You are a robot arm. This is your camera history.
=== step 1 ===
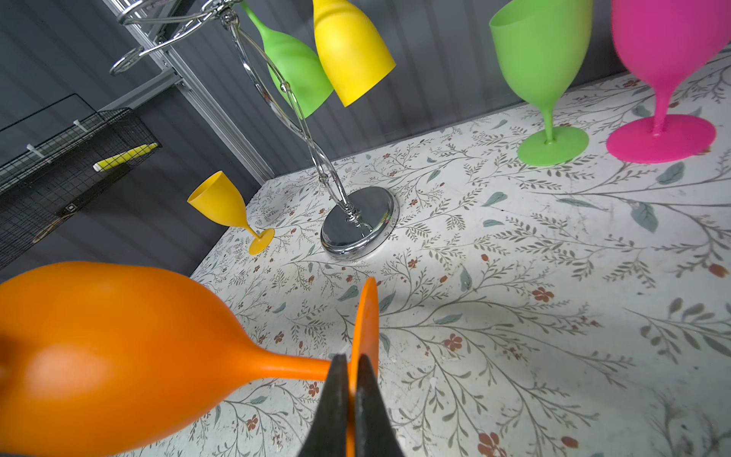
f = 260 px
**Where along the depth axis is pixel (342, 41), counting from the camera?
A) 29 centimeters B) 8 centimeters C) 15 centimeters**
A

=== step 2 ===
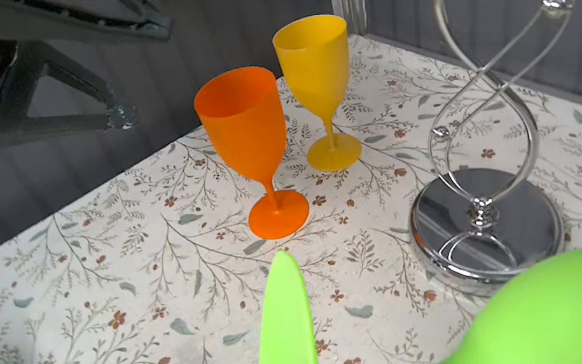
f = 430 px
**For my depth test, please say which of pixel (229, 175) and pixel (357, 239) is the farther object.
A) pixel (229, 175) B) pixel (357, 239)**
A

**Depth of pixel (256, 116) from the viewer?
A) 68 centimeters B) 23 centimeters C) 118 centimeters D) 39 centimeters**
D

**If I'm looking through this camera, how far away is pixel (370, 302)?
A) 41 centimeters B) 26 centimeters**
A

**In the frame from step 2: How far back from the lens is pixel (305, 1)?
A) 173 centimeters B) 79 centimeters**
B

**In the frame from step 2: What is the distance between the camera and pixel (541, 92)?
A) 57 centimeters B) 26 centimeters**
A

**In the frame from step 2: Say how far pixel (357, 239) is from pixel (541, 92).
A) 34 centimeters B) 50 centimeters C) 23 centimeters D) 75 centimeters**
A

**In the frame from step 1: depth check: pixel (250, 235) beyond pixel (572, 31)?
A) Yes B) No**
A

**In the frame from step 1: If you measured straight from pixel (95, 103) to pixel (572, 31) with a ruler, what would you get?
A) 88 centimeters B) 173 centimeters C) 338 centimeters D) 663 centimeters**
A

